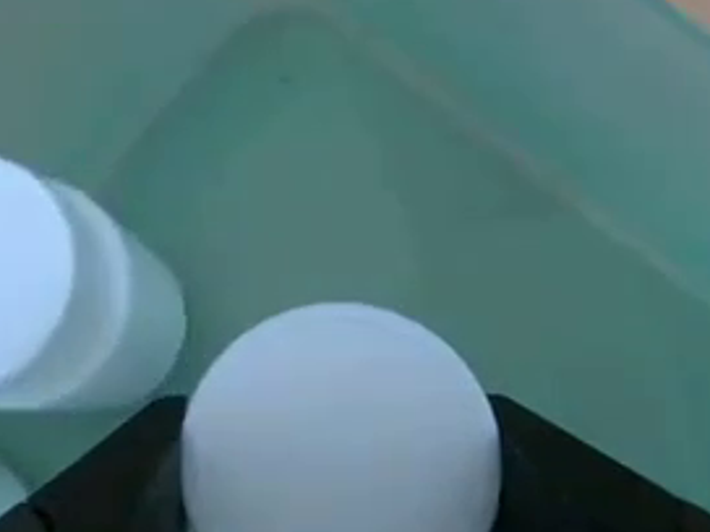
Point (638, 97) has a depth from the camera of 19 centimetres.
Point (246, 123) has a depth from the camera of 19 centimetres.
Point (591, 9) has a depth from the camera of 20 centimetres.
